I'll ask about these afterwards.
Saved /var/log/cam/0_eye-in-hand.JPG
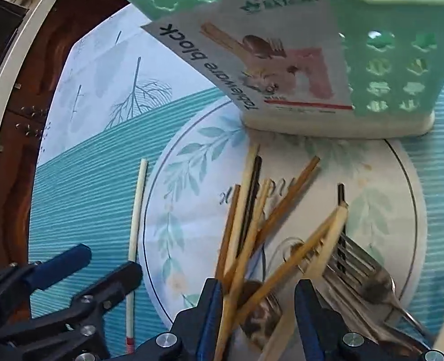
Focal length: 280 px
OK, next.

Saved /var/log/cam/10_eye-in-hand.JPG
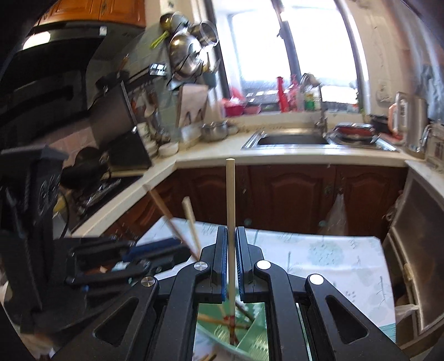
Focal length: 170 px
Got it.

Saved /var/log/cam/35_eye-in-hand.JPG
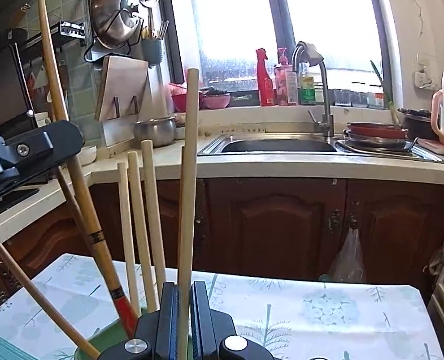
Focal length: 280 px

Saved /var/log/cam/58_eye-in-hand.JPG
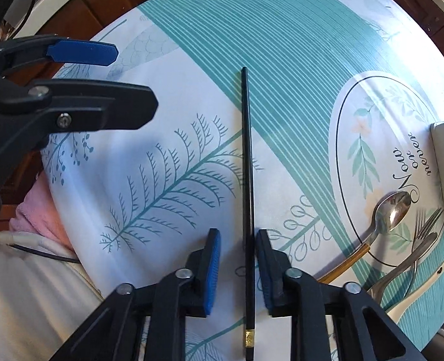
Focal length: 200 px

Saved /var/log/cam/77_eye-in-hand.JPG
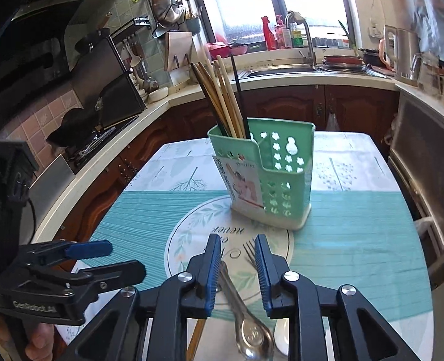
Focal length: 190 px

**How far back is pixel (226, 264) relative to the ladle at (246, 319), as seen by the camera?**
6.5 cm

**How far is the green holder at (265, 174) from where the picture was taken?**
21.8 cm

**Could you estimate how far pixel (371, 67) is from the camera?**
73.6 cm

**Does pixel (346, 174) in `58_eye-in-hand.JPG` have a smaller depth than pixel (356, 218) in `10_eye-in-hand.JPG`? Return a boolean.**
true

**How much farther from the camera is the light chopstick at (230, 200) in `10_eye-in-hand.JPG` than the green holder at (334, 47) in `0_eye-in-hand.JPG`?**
3.3 cm

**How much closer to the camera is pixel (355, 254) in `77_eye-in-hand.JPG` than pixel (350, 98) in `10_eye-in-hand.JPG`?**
65.1 cm

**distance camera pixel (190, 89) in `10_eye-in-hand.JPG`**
79.0 cm

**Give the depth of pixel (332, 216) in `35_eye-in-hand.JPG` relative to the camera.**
66.0 cm

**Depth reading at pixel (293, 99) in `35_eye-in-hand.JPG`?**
117.1 cm

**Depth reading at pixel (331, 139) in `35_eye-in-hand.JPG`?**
100.5 cm

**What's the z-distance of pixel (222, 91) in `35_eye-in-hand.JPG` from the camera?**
119.2 cm

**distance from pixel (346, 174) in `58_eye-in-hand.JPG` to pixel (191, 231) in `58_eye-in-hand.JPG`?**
10.8 cm

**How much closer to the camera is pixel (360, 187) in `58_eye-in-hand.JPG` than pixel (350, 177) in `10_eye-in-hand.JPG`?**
44.5 cm

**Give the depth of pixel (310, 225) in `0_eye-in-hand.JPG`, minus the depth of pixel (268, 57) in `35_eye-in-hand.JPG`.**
-109.4 cm

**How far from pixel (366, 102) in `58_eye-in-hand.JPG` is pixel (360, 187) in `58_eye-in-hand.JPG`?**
6.7 cm

